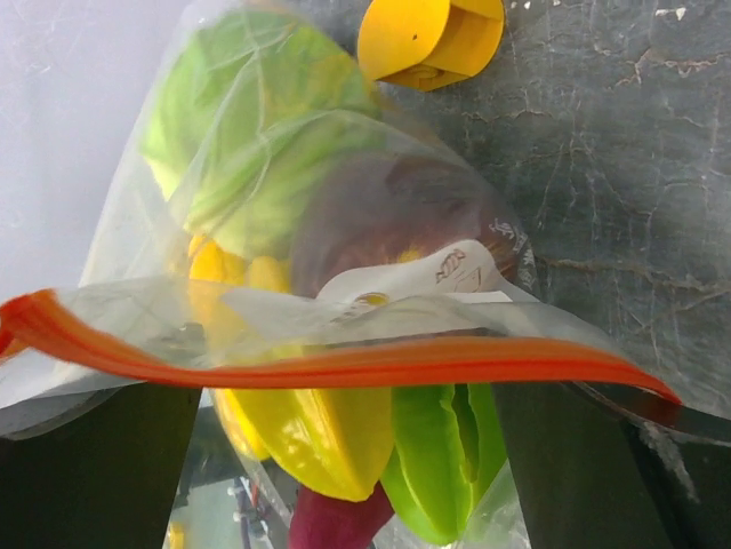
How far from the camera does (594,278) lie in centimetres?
17.6

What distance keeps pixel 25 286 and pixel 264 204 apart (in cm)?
52.9

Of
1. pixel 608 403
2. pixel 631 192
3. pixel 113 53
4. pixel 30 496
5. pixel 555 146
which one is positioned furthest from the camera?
pixel 113 53

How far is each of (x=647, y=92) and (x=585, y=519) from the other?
134mm

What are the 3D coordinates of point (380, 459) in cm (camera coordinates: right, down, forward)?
(0.5, 6.4, 17.1)

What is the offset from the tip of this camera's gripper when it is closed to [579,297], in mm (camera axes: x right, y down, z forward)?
(84, -9, 31)

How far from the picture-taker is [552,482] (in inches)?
4.01

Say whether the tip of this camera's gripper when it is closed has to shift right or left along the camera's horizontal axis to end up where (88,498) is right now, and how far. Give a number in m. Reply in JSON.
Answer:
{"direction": "left", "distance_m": 0.040}

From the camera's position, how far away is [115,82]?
0.532 metres

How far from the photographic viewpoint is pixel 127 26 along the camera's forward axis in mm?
518

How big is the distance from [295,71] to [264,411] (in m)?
0.130

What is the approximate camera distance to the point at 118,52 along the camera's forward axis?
0.522 m

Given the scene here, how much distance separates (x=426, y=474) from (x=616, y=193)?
0.383 feet

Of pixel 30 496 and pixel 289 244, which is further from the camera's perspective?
pixel 289 244

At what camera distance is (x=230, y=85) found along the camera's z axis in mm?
190

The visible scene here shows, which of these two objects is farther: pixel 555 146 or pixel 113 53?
pixel 113 53

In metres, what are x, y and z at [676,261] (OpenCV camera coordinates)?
(0.095, -0.004, 0.153)

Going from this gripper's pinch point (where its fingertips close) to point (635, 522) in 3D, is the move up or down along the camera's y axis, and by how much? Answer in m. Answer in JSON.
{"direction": "down", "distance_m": 0.019}

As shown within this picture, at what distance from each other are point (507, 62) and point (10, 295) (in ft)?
1.982

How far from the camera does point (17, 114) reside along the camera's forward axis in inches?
19.60

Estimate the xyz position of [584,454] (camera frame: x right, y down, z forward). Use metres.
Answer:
(0.039, 0.032, 0.088)

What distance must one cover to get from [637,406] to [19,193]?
62.4 centimetres

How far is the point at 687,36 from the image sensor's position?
0.150 m

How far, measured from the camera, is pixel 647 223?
0.161 meters

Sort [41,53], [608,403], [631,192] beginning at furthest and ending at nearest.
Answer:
[41,53] > [631,192] > [608,403]

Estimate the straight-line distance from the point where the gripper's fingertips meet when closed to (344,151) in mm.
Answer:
73

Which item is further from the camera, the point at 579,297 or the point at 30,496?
the point at 579,297
